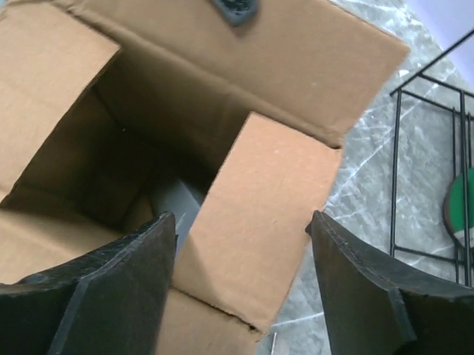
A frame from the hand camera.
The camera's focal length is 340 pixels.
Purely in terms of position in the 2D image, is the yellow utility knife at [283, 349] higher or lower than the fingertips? lower
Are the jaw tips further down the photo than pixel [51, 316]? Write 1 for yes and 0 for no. 0
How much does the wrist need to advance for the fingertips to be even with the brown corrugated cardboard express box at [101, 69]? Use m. 0.055
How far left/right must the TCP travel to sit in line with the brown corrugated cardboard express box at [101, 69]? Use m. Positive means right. -0.066
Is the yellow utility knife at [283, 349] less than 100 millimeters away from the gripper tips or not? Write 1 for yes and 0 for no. 0
